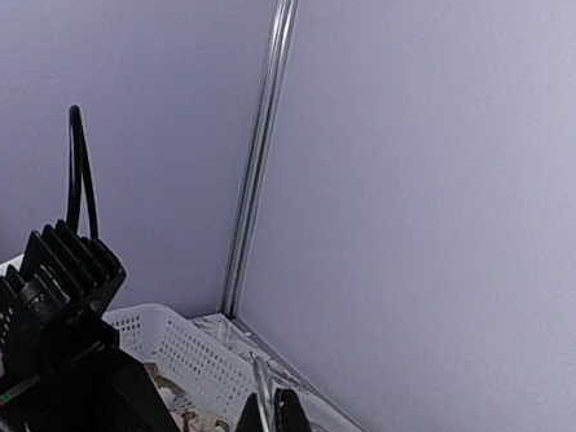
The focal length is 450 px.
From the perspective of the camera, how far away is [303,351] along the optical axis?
837mm

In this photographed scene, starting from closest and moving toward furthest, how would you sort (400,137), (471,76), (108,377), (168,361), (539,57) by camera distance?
(108,377) → (539,57) → (471,76) → (400,137) → (168,361)

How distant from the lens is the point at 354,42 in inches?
28.49

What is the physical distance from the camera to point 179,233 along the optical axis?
2.916ft

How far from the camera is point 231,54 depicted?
821 millimetres

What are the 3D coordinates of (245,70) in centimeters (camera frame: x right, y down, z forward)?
(-8.4, -29.0, 85.6)

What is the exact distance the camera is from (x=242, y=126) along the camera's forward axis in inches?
35.43

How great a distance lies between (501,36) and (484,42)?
27mm

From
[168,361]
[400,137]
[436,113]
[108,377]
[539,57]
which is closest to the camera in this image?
[108,377]

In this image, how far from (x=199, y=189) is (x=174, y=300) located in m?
0.254

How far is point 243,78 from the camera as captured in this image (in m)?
0.859

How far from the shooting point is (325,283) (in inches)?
31.20

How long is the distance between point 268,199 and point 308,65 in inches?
11.09

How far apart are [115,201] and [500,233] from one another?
2.089 feet

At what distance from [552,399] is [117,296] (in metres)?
0.774

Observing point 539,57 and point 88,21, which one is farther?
point 88,21

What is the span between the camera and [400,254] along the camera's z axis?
0.668 meters

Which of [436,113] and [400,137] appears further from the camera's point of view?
[400,137]

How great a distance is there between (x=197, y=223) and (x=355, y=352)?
412 millimetres

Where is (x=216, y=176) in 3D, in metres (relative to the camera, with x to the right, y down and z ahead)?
(-0.145, -0.080, 0.901)

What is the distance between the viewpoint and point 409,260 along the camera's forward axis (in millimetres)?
657

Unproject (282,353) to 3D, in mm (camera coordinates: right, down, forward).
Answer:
(-9, 282, 886)

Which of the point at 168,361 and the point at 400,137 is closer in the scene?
the point at 400,137
